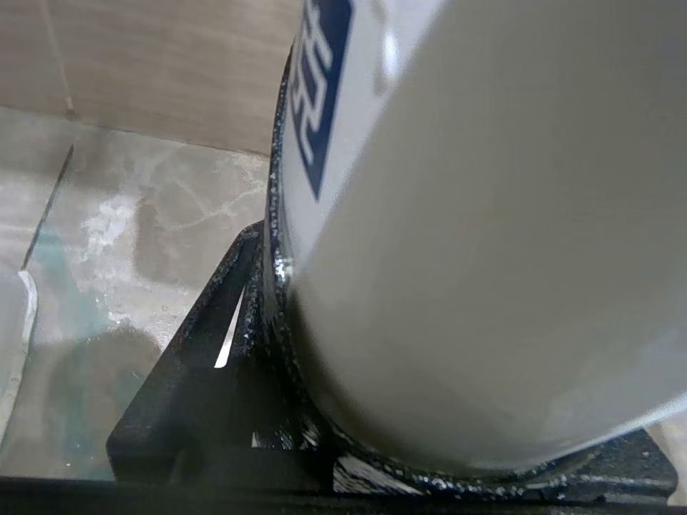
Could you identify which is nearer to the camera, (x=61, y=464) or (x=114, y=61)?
(x=61, y=464)

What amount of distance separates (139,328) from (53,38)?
0.216 m

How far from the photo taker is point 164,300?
0.331 m

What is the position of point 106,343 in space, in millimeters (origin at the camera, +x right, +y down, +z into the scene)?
(-162, 59, 304)

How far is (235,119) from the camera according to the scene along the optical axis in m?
0.384

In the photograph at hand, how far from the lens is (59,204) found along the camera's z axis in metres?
0.342

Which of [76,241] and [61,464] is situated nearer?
[61,464]

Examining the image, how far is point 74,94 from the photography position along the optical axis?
0.355 m

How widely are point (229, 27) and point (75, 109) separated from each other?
158mm

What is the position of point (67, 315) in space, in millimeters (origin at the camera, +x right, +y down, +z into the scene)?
(-190, 40, 305)

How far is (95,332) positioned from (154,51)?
0.672 ft

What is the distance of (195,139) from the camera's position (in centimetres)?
40.2

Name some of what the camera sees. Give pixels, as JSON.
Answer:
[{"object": "white bottle", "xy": [507, 249]}]

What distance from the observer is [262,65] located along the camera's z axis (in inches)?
13.38

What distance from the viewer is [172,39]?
0.318m

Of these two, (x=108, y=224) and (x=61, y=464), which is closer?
(x=61, y=464)

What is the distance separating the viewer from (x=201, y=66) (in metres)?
0.338

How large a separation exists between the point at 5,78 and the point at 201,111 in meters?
0.150
